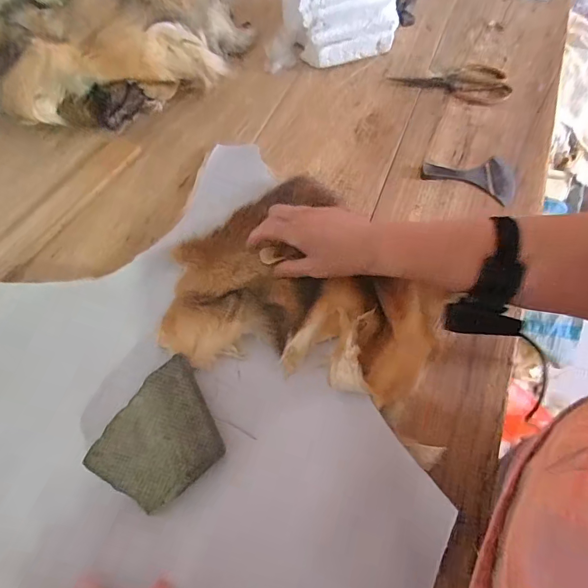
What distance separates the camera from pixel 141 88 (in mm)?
602

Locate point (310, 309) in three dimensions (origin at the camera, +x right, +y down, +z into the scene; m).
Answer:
(0.019, 0.018, 0.438)

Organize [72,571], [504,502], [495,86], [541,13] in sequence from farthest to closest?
[541,13] → [495,86] → [72,571] → [504,502]

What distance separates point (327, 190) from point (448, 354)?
10.13 inches

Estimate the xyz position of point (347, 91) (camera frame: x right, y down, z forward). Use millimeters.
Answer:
(89, -336, 627)

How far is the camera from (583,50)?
3.335 ft

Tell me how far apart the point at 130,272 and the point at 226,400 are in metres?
0.201

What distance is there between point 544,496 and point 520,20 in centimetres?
84.7

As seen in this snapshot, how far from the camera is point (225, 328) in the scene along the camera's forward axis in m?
0.427

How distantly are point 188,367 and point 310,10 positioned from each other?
62.1 centimetres

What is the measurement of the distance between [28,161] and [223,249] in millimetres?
358

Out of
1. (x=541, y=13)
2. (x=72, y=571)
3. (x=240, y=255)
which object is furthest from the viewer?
(x=541, y=13)

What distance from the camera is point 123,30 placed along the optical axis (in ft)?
1.811

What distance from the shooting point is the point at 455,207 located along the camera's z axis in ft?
1.727

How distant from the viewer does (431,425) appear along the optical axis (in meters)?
0.394

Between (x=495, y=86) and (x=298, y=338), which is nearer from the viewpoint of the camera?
(x=298, y=338)

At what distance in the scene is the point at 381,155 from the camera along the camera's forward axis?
0.570m

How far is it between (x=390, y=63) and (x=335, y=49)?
9.9 cm

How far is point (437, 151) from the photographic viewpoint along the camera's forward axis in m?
0.564

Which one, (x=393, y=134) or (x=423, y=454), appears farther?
(x=393, y=134)

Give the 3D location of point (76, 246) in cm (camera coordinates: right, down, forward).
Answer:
(-29.2, -6.3, 50.7)

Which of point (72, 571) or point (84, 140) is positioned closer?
point (72, 571)

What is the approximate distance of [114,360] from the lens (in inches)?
17.17
